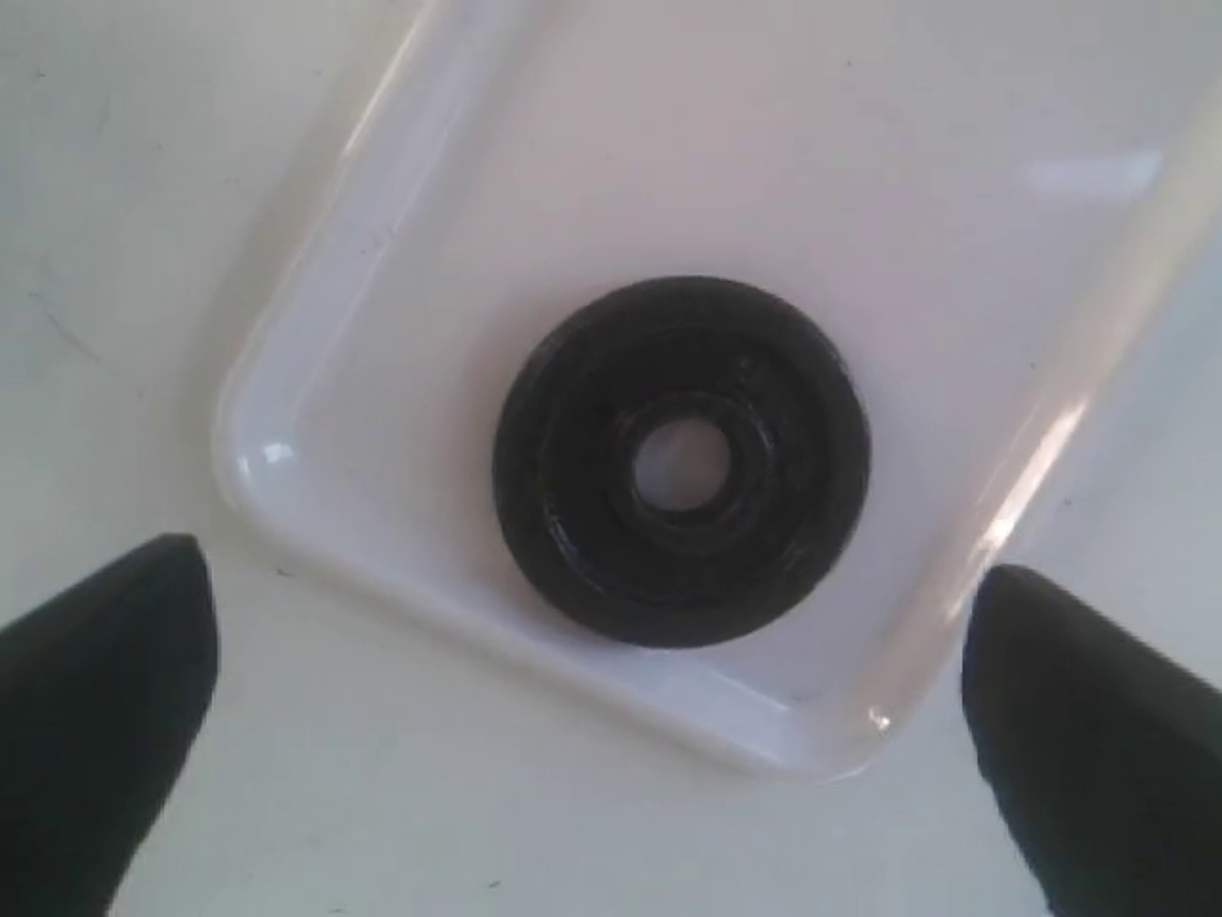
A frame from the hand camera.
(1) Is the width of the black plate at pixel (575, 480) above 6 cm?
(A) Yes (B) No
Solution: (A)
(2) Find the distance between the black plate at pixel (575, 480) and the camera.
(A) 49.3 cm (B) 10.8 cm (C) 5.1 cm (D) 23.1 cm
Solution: (D)
